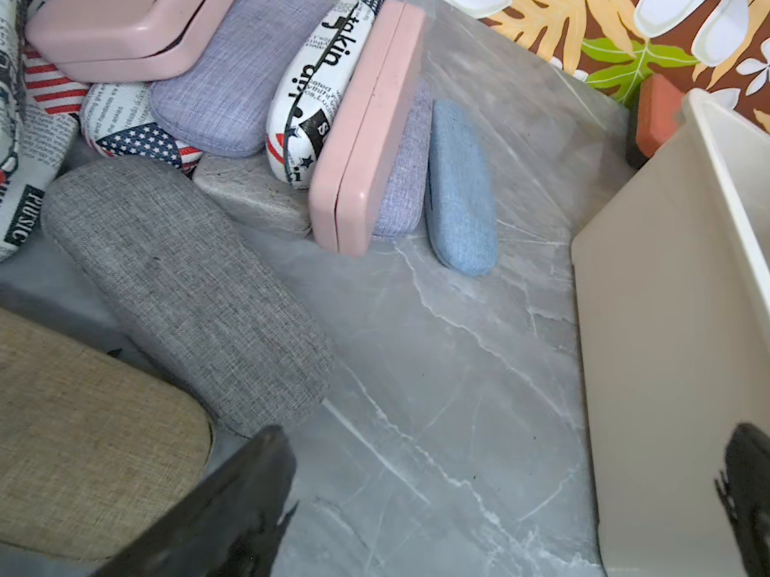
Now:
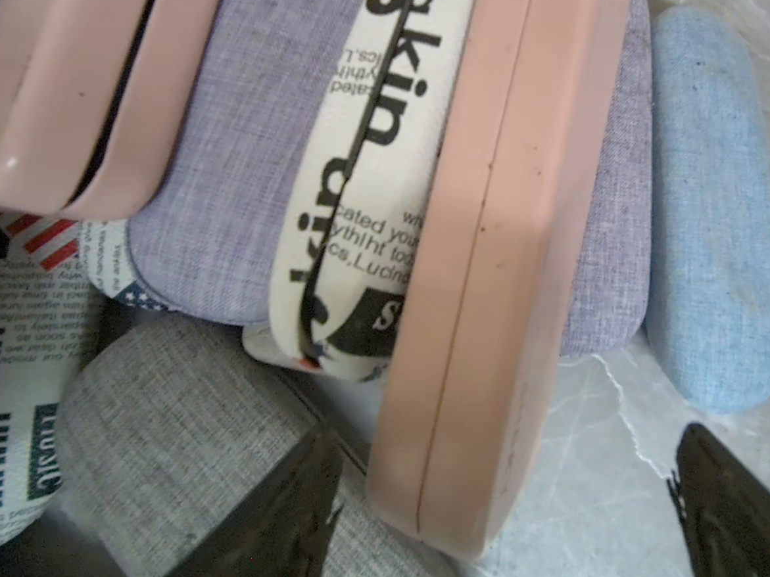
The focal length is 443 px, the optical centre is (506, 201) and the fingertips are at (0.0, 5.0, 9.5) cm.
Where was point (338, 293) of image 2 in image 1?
[308, 107]
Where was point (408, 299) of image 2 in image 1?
[336, 118]
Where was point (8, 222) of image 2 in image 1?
[30, 80]
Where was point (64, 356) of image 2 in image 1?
[50, 164]
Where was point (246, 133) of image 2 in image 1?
[243, 61]
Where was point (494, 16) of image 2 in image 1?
[377, 40]
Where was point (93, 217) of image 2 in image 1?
[133, 77]
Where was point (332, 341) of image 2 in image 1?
[301, 126]
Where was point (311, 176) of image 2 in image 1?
[298, 68]
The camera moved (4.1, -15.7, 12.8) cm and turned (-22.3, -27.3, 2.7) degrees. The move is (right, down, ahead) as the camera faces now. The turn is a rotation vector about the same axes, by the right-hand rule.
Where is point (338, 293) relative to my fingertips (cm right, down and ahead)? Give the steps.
In image 1: (308, 107)
Lens distortion: small
With the camera's turn undone = (308, 107) rotated by (22.3, 27.3, -2.7) degrees = (512, -77)
Shift in y = -77 − 293 = -370 px
Pixels from centre = -77 − 201 = -278 px
Depth = (focal length × move down − pixels from centre × move ahead) / shift = (443 × (-15.7) − (-278) × 12.8) / (-370) = (-6955.1 − (-3558.4)) / (-370) = -3396.7 / (-370) = 9.2 cm
Right of the camera = (x − centre x) × depth / focal length = (338 − 506) × 9.2 / 443 = -3.5 cm
Down from the camera = (y − centre y) × depth / focal length = (293 − 201) × 9.2 / 443 = 1.9 cm
From the fingertips = (right, down, depth) − fingertips = (-3.5, 1.9, 9.2) − (0.0, 5.0, 9.5) = (-3.5, -3.1, -0.3) cm
Between the fingers? no
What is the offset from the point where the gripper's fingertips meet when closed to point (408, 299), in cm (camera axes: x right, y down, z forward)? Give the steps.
In image 1: (336, 118)
Lens distortion: small
With the camera's turn undone = (336, 118) rotated by (22.3, 27.3, -2.7) degrees = (540, -70)
Shift in y = -70 − 299 = -369 px
Pixels from centre = -70 − 201 = -271 px
Depth = (focal length × move down − pixels from centre × move ahead) / shift = (443 × (-15.7) − (-271) × 12.8) / (-369) = (-6955.1 − (-3468.8)) / (-369) = -3486.3 / (-369) = 9.4 cm
Right of the camera = (x − centre x) × depth / focal length = (408 − 506) × 9.4 / 443 = -2.1 cm
Down from the camera = (y − centre y) × depth / focal length = (299 − 201) × 9.4 / 443 = 2.1 cm
From the fingertips = (right, down, depth) − fingertips = (-2.1, 2.1, 9.4) − (0.0, 5.0, 9.5) = (-2.1, -2.9, -0.1) cm
Between the fingers? no
